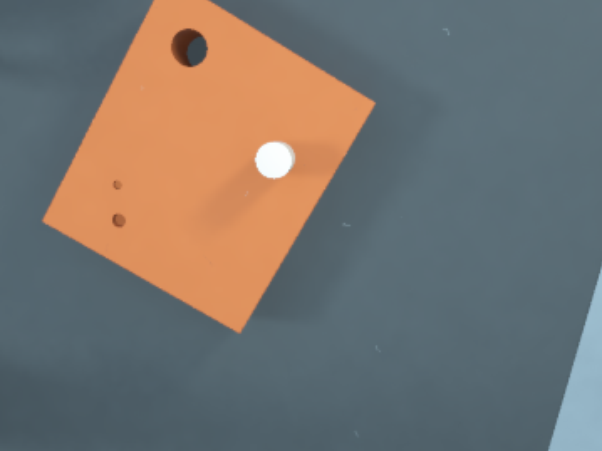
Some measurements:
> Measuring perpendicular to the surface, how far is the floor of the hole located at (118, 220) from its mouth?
0.5 cm
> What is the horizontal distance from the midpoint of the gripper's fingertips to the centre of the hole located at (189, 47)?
13.3 cm
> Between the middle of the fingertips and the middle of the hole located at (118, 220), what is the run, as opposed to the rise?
13.7 cm
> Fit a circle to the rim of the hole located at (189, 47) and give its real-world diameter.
1.8 cm
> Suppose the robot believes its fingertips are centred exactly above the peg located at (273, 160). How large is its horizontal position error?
6.5 cm
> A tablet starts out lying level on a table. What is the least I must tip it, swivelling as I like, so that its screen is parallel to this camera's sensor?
10 degrees
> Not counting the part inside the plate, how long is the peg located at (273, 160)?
2.0 cm
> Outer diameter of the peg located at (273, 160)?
1.7 cm
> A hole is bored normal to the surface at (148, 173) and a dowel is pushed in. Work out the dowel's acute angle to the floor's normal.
0 degrees
